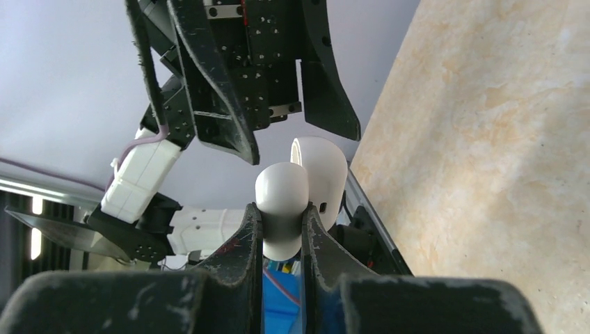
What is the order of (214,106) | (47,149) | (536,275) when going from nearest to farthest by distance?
(214,106) → (536,275) → (47,149)

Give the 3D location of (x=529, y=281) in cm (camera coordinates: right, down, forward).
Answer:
(20.3, 9.7, 25.7)

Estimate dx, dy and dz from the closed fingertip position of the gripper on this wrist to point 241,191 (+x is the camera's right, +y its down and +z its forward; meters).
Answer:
(-0.140, 0.040, 0.654)

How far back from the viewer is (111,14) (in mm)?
611

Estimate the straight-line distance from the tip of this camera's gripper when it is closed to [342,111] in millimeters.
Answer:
86

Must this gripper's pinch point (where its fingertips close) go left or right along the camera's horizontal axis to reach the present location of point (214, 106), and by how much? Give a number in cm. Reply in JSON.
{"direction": "left", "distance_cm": 5.3}

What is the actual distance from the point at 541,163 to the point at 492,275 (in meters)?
0.116

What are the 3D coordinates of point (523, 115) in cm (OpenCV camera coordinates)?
(23.4, -5.5, 30.5)

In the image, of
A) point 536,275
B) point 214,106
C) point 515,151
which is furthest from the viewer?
point 515,151

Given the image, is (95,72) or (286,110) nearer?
(286,110)

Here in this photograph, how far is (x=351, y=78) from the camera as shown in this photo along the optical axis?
2.312 feet

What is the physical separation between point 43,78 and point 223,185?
1.507 ft

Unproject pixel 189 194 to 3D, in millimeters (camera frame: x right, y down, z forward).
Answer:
(-279, 67, 795)

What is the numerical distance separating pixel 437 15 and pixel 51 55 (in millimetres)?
776

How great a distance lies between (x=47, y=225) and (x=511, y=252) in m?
0.860

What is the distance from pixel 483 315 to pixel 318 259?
0.053 metres

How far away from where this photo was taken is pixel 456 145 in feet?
1.273

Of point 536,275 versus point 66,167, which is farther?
point 66,167

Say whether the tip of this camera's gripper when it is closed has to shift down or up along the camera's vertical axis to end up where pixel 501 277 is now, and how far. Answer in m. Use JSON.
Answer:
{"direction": "down", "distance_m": 0.082}

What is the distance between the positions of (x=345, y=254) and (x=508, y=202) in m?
0.287

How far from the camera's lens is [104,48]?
0.637m

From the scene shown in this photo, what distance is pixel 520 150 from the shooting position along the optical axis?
0.297m

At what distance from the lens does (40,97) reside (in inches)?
26.36

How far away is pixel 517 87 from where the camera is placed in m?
0.320

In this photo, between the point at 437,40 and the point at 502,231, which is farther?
the point at 437,40

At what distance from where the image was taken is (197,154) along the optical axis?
0.747m

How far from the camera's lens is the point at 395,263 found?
44.6 centimetres
